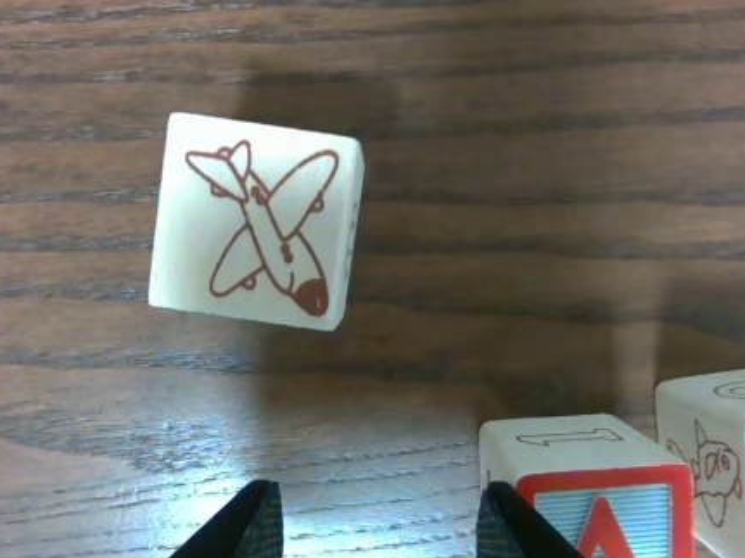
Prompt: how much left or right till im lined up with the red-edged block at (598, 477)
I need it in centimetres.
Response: Right by 3.8 cm

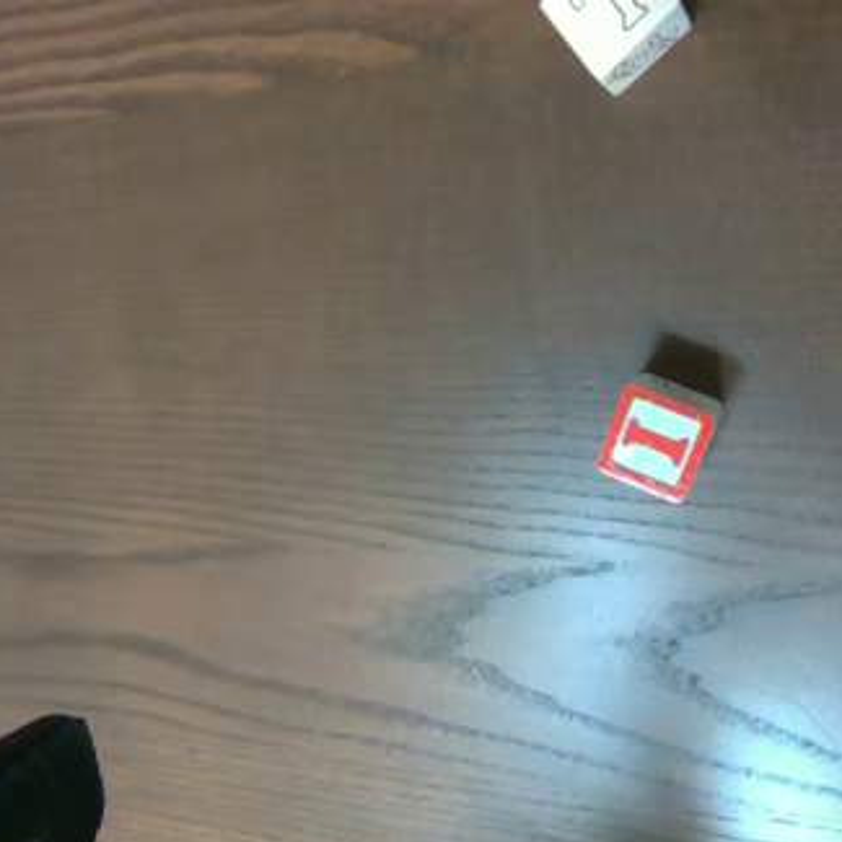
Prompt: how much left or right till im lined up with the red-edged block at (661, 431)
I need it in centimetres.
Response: Right by 5.7 cm

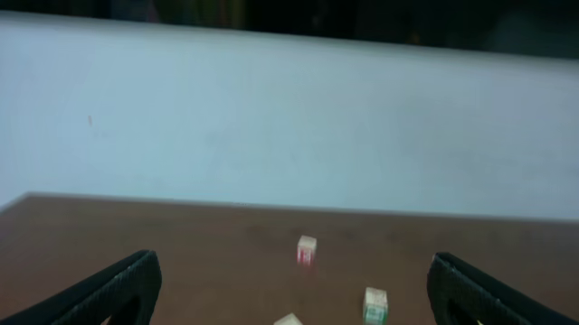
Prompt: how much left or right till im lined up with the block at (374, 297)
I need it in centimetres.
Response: Right by 12.0 cm

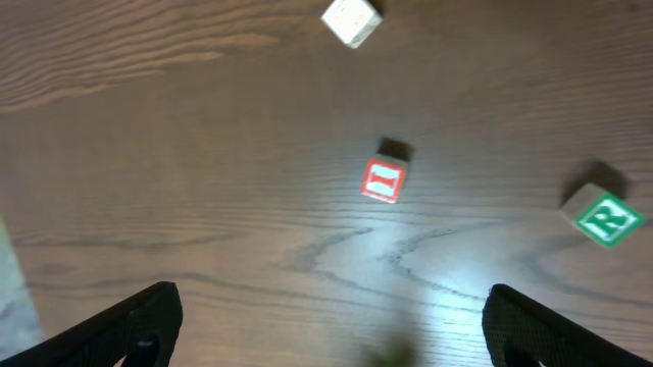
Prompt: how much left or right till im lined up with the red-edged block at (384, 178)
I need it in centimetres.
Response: Right by 4.4 cm

